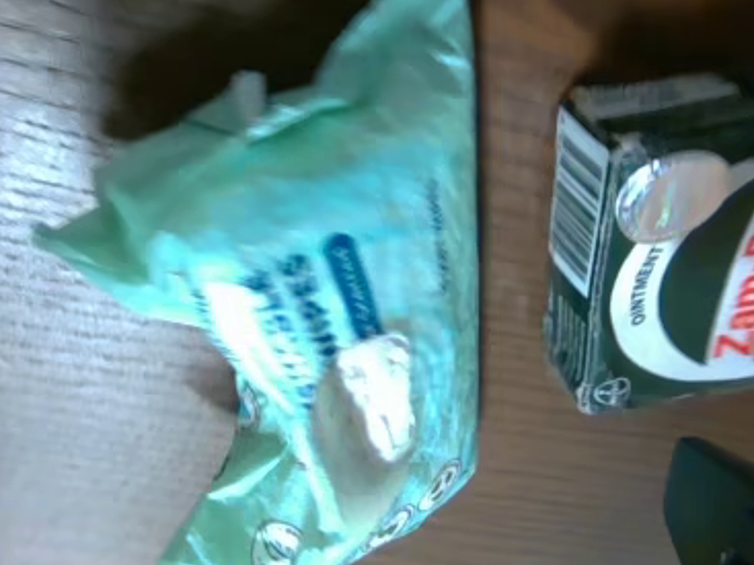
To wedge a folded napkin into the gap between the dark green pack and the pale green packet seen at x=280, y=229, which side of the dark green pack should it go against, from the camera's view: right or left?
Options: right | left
left
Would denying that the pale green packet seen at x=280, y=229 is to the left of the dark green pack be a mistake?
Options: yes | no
yes
